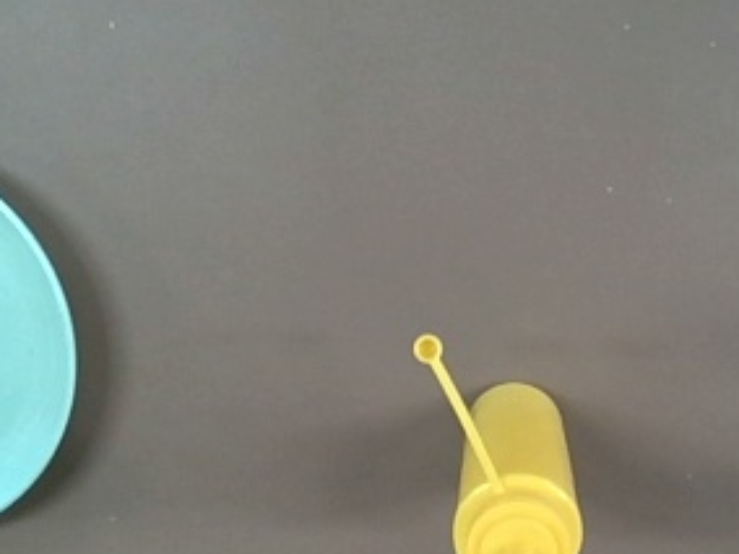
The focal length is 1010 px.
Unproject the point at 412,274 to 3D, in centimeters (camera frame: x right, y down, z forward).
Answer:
(2.1, -0.1, 48.9)

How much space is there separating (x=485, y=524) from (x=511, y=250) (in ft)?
0.551

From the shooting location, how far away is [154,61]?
0.491 meters

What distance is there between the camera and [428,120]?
0.478 meters

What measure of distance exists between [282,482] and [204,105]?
0.188 m

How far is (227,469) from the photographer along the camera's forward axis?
516mm

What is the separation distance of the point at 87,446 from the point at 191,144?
0.535 feet

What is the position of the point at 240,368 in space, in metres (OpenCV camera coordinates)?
(-0.063, 0.046, 0.507)

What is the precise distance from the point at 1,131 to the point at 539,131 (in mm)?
256

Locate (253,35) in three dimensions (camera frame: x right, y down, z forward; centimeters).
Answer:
(-5.2, -11.0, 48.4)

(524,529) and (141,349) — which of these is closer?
(524,529)

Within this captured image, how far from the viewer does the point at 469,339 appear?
0.490m

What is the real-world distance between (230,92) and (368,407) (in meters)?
0.164

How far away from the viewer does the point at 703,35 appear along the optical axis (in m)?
0.456

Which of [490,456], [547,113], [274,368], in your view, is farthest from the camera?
[274,368]

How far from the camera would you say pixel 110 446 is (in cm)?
52.3

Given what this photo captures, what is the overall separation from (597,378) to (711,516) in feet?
0.305

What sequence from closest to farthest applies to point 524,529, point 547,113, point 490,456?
point 524,529 → point 490,456 → point 547,113

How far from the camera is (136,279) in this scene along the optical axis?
50.8cm

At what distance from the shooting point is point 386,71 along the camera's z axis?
478 mm

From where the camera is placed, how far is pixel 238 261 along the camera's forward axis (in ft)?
1.640

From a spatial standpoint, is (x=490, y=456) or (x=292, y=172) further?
(x=292, y=172)

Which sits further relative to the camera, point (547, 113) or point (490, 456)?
point (547, 113)
